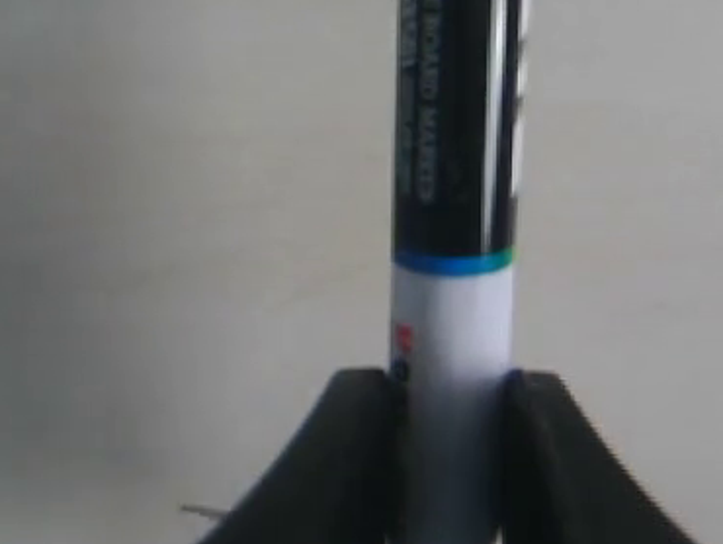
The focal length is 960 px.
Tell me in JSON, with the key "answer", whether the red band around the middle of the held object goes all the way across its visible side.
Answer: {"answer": "The band is blue, turning green at the right edge, not red; it does go all the way across the visible side."}
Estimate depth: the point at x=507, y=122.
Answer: approximately 3.9 in
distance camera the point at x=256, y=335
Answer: approximately 6.4 in
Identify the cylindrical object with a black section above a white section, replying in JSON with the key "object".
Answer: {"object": "board marker"}
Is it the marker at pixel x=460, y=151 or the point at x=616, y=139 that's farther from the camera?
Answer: the point at x=616, y=139
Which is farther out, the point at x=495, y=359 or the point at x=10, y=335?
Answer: the point at x=10, y=335
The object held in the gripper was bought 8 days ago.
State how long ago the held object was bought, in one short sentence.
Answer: It was bought 8 days ago.
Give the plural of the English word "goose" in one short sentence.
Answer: The plural of "goose" is "geese".
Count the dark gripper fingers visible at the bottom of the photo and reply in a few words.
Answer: Two gripper fingers.
